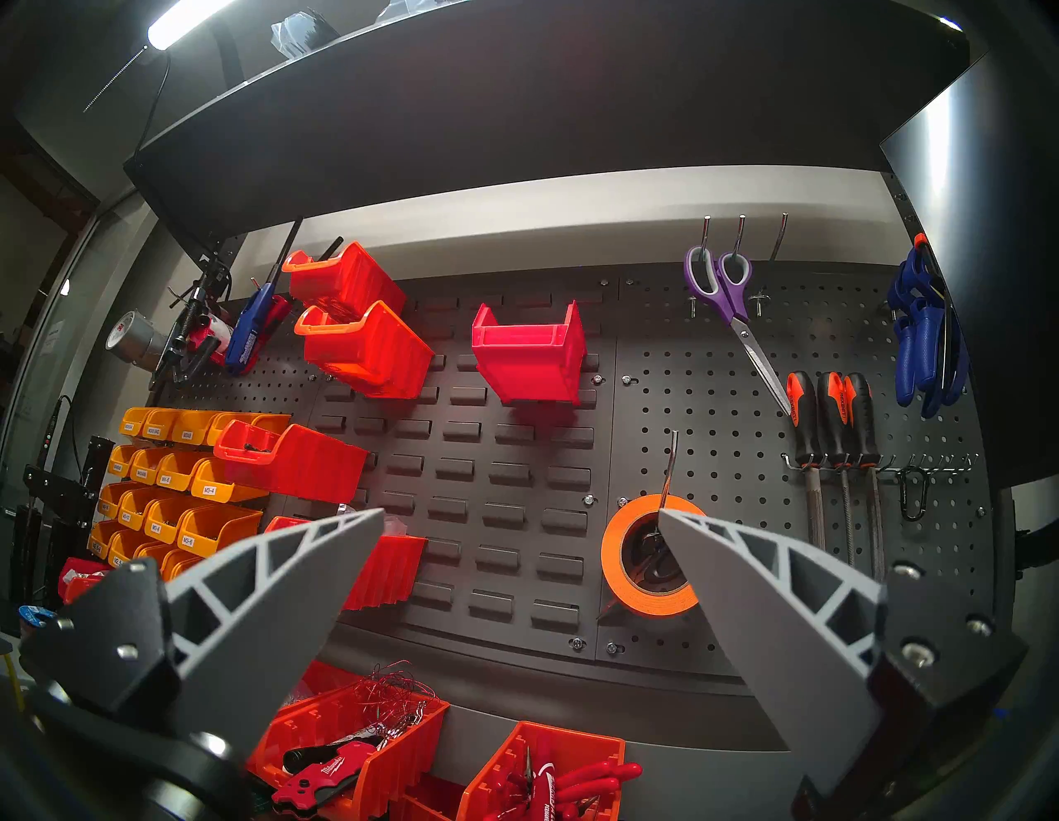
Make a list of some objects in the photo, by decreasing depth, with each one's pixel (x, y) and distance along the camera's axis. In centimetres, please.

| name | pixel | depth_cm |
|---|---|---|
| yellow plastic bin | [144, 463] | 59.5 |
| yellow plastic bin | [176, 469] | 57.4 |
| yellow plastic bin | [133, 504] | 57.3 |
| yellow plastic bin | [163, 519] | 54.5 |
| yellow plastic bin | [204, 531] | 52.9 |
| yellow plastic bin | [209, 482] | 51.1 |
| red plastic bin | [345, 286] | 50.2 |
| red plastic bin | [377, 354] | 46.0 |
| purple scissors | [728, 277] | 43.8 |
| red plastic bin | [301, 462] | 43.1 |
| screwdriver | [800, 392] | 40.7 |
| red plastic bin | [537, 362] | 40.5 |
| orange tape roll | [629, 517] | 39.8 |
| screwdriver | [857, 390] | 39.3 |
| screwdriver | [835, 432] | 38.5 |
| red plastic bin | [571, 750] | 34.1 |
| red plastic bin | [384, 776] | 26.9 |

